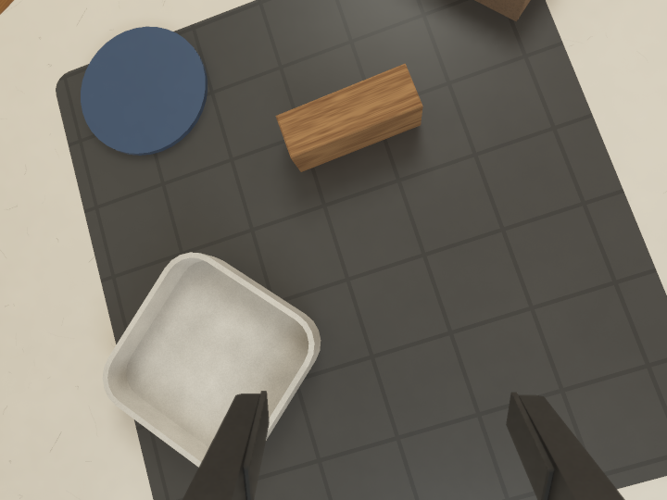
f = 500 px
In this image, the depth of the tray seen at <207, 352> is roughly 0.306 meters.
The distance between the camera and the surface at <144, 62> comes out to 0.332 meters.
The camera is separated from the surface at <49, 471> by 0.314 meters.
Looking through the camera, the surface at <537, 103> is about 0.299 meters away.
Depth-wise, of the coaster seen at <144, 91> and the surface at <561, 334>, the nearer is the surface at <561, 334>.
